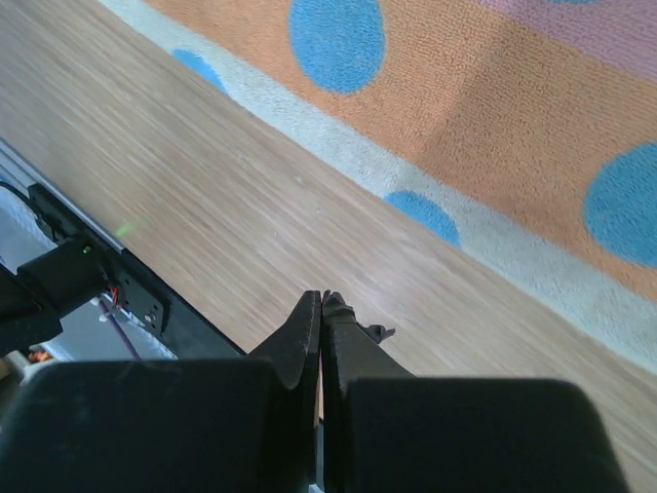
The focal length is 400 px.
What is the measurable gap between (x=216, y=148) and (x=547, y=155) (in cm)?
18.3

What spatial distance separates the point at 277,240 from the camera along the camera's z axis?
0.863 ft

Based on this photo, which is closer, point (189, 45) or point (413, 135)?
point (413, 135)

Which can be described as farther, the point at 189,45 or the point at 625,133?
the point at 189,45

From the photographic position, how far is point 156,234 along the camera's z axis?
34.6 centimetres

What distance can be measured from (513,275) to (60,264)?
1.294ft

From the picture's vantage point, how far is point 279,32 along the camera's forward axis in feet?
0.60

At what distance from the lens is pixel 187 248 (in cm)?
33.0

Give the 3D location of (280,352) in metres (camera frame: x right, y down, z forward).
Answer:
(-0.010, 0.022, 0.085)

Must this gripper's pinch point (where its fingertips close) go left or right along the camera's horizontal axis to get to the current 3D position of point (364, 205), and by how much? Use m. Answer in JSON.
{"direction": "right", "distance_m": 0.021}

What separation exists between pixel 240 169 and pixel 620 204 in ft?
0.64

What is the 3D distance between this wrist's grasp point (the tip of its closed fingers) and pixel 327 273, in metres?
0.10

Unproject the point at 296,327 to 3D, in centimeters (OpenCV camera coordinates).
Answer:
(-0.9, 2.0, 10.2)

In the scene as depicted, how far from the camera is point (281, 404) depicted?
4.4cm

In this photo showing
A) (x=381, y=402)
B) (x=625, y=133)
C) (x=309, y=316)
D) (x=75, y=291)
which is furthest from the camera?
(x=75, y=291)

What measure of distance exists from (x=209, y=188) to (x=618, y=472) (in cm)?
27.0

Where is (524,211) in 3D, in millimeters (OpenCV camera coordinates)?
(81, -15, 167)

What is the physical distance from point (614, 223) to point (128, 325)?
19.23 inches

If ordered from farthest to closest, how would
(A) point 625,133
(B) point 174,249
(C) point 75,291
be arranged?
(C) point 75,291 > (B) point 174,249 > (A) point 625,133

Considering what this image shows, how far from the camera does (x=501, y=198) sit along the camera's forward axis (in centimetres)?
16.9

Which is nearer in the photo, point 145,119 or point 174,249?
point 145,119

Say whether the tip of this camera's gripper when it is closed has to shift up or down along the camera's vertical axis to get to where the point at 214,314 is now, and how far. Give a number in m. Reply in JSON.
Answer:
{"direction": "down", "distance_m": 0.045}

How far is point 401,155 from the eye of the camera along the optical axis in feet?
0.59

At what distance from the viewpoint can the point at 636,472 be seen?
207 millimetres

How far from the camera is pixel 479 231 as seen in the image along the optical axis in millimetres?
182

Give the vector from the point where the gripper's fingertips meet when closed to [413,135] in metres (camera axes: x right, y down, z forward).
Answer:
(0.039, -0.066, 0.026)

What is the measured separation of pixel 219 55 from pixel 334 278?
141 millimetres
